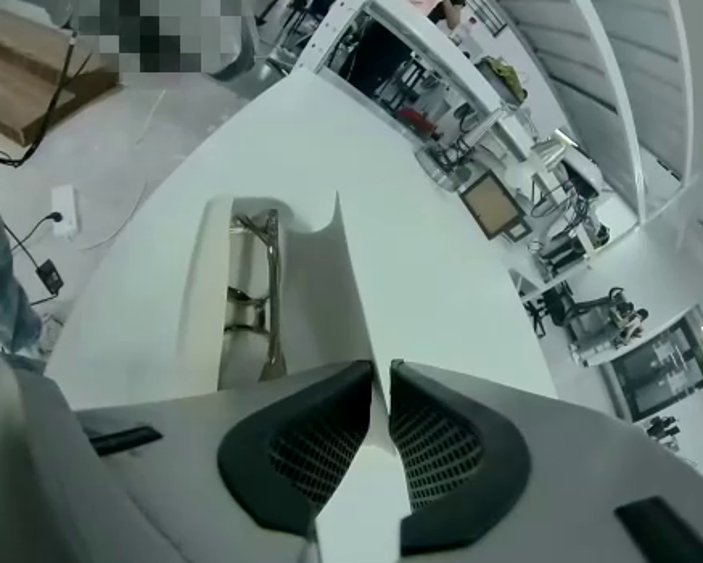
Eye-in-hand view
From the look of it, the point at <169, 335> is 0.119 m from the camera.
The point at <290, 293> and the point at <502, 44> differ in depth, and the closer of them is the point at <290, 293>.
From the look of it, the point at <388, 179> is 0.375 m from the camera.
The image puts the point at <226, 219> at a depth of 0.153 m.
The z-distance from the camera to the point at <604, 311> is 2.931 m.
Relative to the camera, the point at <467, 24> sits at a depth of 0.562 m.
Taking depth into account, the point at <169, 335> and the point at <226, 219> are 0.079 m apart.
